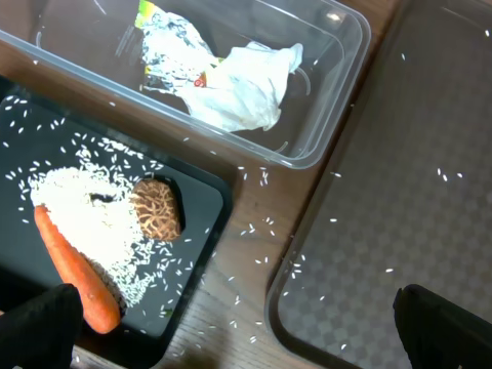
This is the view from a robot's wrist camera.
**Question:** Camera view: the carrot at x=76, y=271 left or right of the gripper? Reply in plain English.
**Answer:** Pretty sure it's left.

**Question:** How far does the arm still need to advance before the fingertips are even with the carrot at x=76, y=271? Reply in plain English.
**Answer:** Roughly 17.3 cm.

